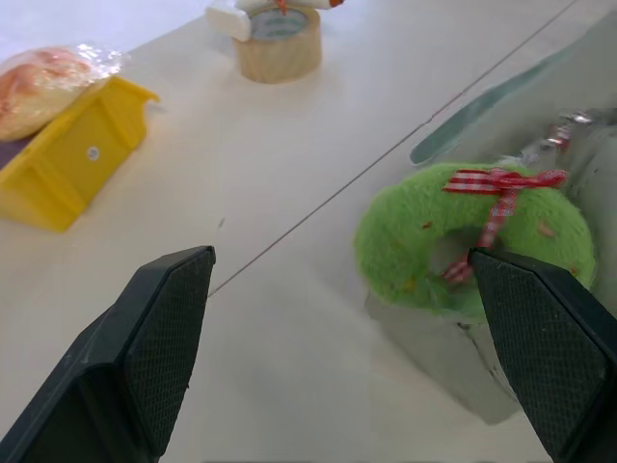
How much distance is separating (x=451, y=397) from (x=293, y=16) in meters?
0.405

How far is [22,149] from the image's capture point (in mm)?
304

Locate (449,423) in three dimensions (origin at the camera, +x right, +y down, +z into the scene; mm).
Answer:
(78, 106, 209)

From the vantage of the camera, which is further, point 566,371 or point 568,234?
point 568,234

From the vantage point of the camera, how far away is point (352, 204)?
0.316m

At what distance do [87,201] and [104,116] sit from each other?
79 mm

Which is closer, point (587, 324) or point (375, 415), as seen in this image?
point (587, 324)

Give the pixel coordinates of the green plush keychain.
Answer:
[472, 236]

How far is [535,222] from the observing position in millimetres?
108

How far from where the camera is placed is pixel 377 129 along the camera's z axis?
36.9 cm

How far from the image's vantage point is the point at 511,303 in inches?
3.23

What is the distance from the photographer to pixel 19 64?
0.296 meters

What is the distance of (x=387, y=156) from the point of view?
34.6cm

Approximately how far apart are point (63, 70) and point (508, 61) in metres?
0.441

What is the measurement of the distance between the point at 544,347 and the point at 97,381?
0.077 meters

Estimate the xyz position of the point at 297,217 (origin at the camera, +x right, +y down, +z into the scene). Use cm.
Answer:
(-0.9, -1.3, 31.2)

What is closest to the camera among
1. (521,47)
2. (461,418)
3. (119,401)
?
(119,401)

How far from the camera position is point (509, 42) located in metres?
0.442
